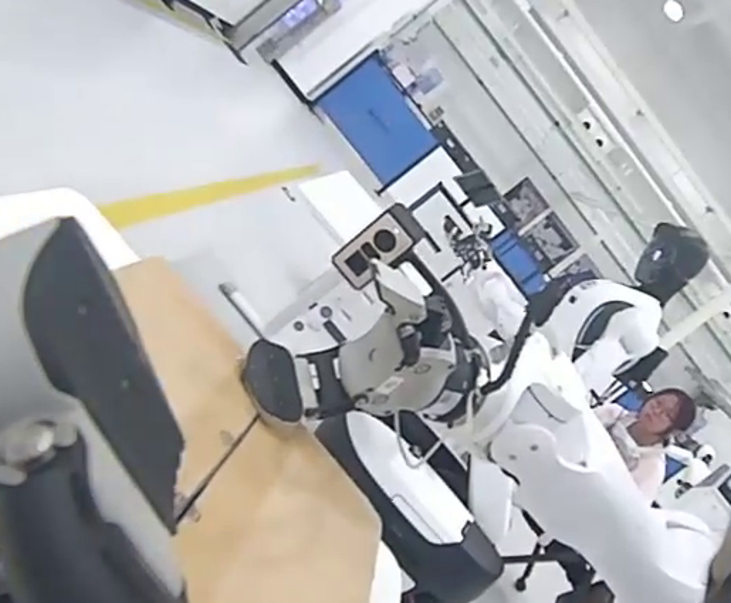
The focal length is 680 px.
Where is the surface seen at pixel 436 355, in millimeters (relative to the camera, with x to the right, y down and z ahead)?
(47, 35, 442)

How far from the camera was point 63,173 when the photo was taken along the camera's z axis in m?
2.189

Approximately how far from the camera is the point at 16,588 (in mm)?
73

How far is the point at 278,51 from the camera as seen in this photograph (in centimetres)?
600.6

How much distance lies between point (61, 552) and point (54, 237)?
47mm

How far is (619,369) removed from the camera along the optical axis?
1983mm

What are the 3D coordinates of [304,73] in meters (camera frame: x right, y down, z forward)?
(-0.543, -2.035, 5.953)

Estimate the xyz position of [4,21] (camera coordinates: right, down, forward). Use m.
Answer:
(-1.331, -1.027, 2.500)

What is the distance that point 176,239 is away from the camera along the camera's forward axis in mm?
2580

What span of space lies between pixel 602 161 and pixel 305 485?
21.355ft

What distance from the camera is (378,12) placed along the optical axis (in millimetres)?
5553

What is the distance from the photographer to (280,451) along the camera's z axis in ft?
1.408

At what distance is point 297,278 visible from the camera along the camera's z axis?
3.383 m

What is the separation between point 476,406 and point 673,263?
5.774ft

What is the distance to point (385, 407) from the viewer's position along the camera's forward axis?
0.466 m

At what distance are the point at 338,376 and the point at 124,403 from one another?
1.191 feet

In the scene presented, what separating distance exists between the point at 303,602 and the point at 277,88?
5946mm
